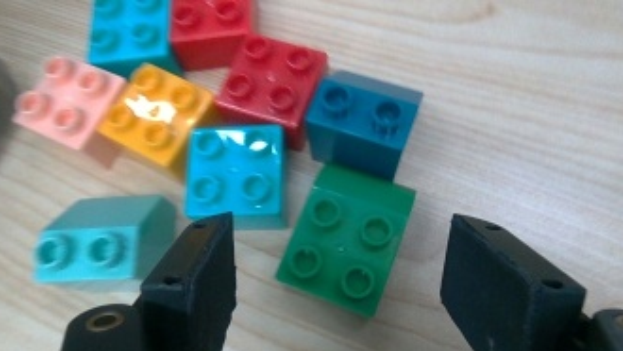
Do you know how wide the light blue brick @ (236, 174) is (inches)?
About 1.3 in

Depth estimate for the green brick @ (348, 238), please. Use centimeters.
About 12.6 cm

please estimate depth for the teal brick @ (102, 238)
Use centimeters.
About 12.0 cm

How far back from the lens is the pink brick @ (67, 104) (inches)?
About 5.7 in

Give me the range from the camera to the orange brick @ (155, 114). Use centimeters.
About 14.4 cm

